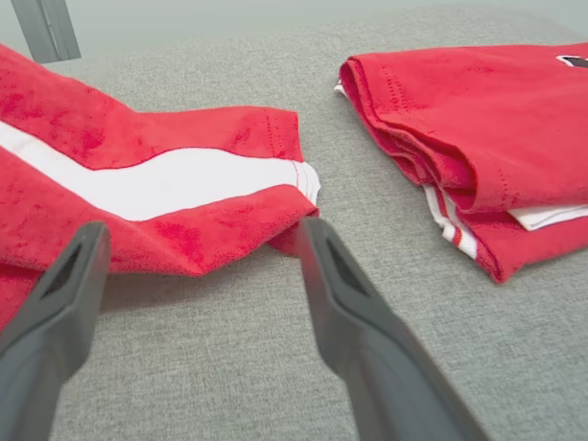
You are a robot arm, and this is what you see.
<question>From where this photo was taken, how far away is pixel (247, 394)?</question>
<answer>0.185 meters.</answer>
<question>At what distance from the camera does pixel (224, 132) appear?</question>
<answer>0.262 meters.</answer>
<question>Which is nearer in depth, pixel (246, 343) or pixel (240, 154)?</question>
<answer>Pixel (246, 343).</answer>
